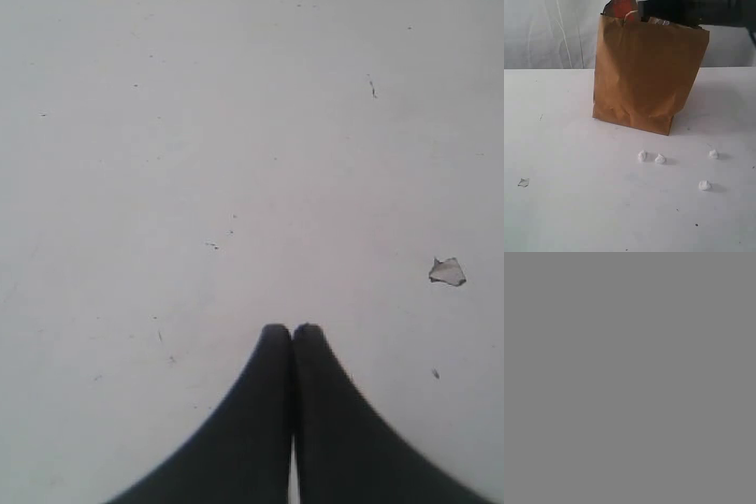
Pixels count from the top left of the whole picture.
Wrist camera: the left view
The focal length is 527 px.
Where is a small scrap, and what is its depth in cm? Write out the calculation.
Position in the image: (447, 270)
Opposite edges: (429, 271), (464, 271)
Size in pixels = 464 − 429 = 35 px
True size ≈ 2.0 cm
Distance from the camera = focal length × true size ÷ size in pixels = 527 × 2.0 ÷ 35 = 30.1 cm
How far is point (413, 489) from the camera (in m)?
0.061
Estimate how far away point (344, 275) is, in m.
0.310
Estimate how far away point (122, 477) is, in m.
0.225
